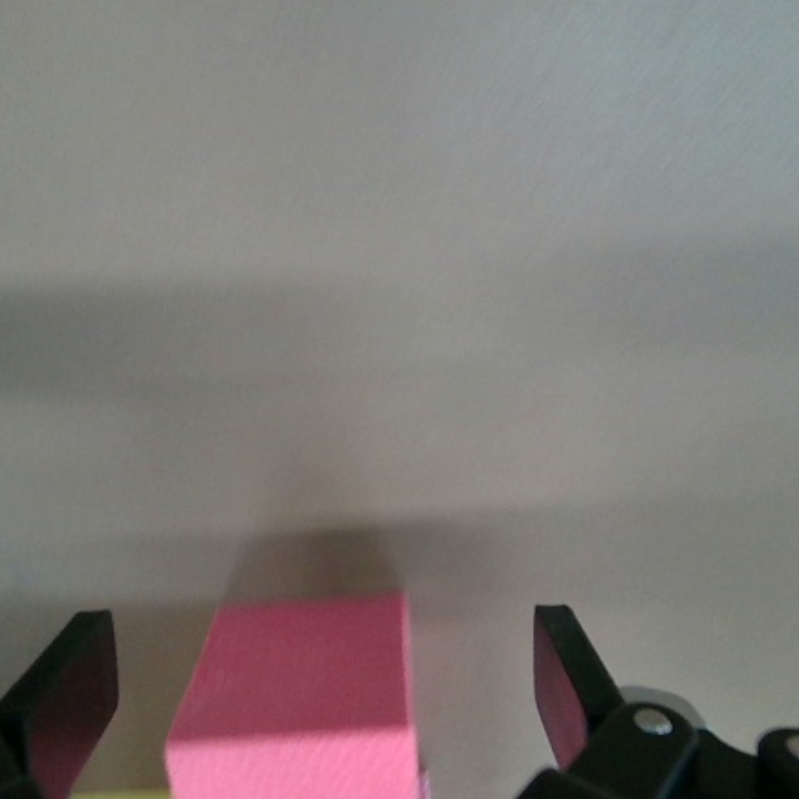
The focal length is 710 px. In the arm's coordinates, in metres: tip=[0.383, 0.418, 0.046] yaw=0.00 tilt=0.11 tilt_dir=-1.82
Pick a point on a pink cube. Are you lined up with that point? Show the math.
Pink cube: at (299, 695)
Spot straight below the gripper: (339, 523)
Gap right in the picture ≈ -0.006 m
Gap up in the picture ≈ -0.019 m
Picture right, in the arm's axes = (cos(yaw), sin(yaw)) = (cos(0.00), sin(0.00)) = (1.000, 0.000)
Picture up, in the arm's axes = (-sin(yaw), cos(yaw)) = (0.000, 1.000)
Move = gap right * picture right + gap up * picture up = -0.006 * (1.000, 0.000) + (-0.019) * (0.000, 1.000) = (-0.006, -0.019) m
New position = tip + move = (0.383, 0.418) + (-0.006, -0.019) = (0.377, 0.399) m
Distance to move = sqrt((-0.006)^2 + (-0.019)^2) = 0.01992 m
Lined up (within 0.02 m)? 0.01992 < 0.02, so yes
